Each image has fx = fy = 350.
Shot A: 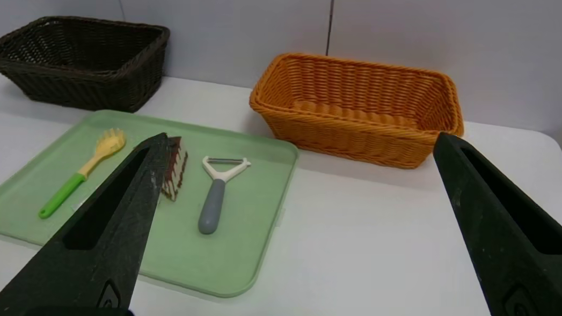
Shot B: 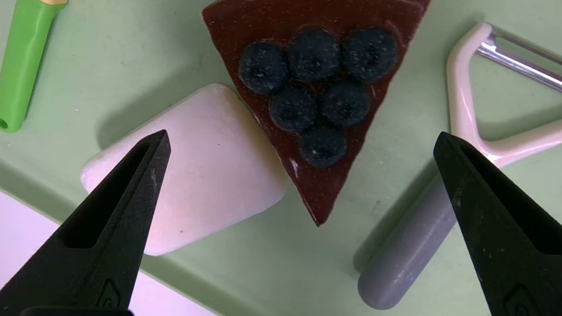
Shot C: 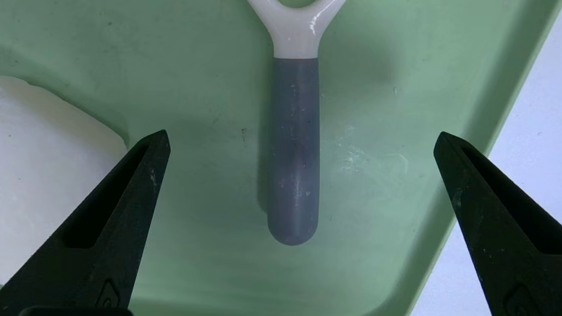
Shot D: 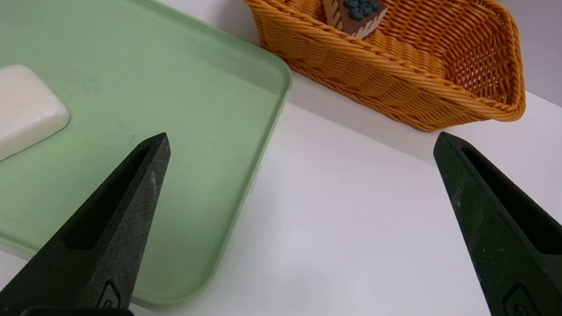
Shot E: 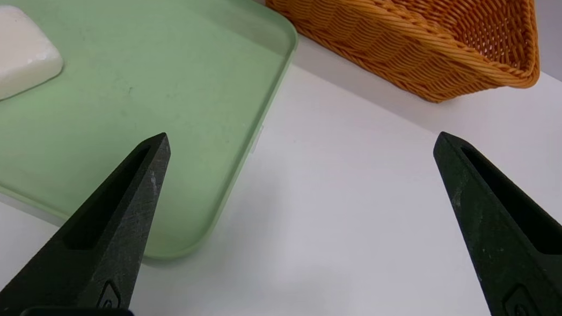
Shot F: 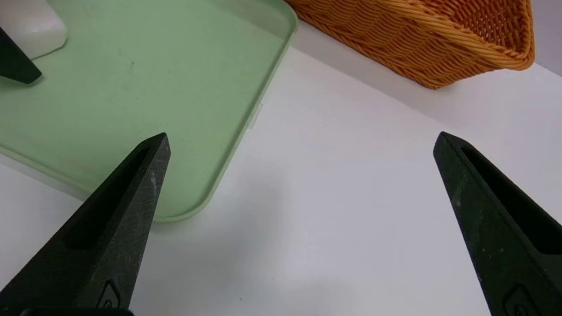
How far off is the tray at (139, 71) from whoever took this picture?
approximately 282 mm
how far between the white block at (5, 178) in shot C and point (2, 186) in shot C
approximately 4 mm
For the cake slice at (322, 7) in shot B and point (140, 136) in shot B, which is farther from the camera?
point (140, 136) in shot B
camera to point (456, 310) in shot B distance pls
approximately 202 mm
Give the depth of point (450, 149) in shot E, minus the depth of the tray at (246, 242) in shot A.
-300 mm
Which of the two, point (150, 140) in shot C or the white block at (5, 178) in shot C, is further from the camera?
the white block at (5, 178) in shot C
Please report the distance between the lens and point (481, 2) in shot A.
approximately 501 mm
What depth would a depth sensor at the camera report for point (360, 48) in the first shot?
approximately 591 mm
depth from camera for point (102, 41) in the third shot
approximately 136 mm
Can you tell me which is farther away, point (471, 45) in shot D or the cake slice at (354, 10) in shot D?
point (471, 45) in shot D
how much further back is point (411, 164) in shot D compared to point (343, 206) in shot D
approximately 49 mm
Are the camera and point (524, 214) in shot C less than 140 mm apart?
yes
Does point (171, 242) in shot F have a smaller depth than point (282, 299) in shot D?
yes
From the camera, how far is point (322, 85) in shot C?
approximately 150 mm
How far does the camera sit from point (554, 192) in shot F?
approximately 378 mm
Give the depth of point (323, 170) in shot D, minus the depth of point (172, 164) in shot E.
72 mm
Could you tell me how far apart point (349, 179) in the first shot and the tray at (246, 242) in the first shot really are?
approximately 178 mm
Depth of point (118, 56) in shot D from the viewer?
approximately 329 mm
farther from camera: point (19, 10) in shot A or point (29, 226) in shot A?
point (19, 10) in shot A
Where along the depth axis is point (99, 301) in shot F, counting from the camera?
approximately 69 mm
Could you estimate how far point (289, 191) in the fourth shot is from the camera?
approximately 312 mm
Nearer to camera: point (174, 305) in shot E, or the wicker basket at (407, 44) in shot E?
point (174, 305) in shot E
